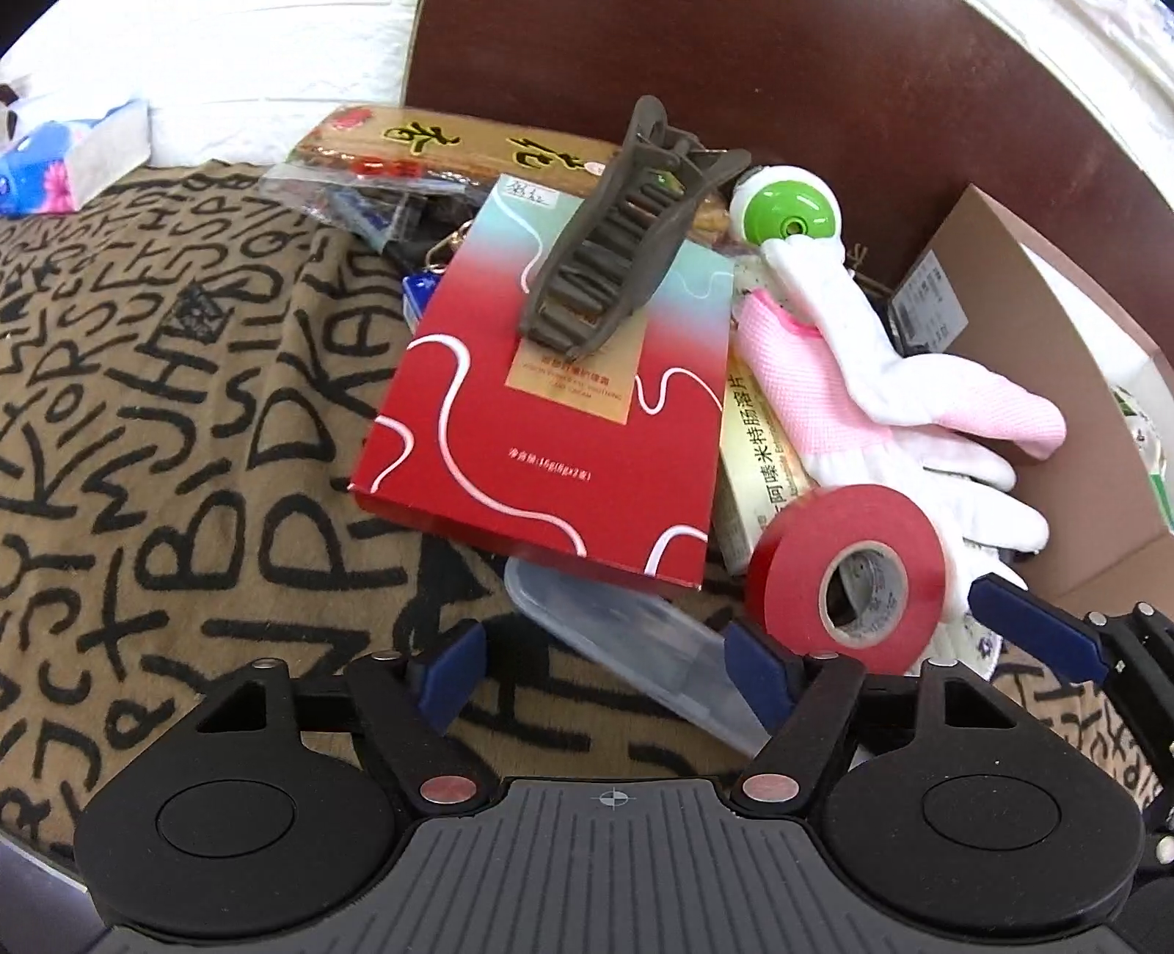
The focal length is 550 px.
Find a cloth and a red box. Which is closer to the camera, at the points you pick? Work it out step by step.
Cloth: pixel (202, 349), depth ≈ 18.2 cm
Red box: pixel (585, 468), depth ≈ 15.7 cm
Depths: 15.7 < 18.2
Closer to the camera: red box
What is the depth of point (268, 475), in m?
0.164
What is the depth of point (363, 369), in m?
0.198
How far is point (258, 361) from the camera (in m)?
0.188
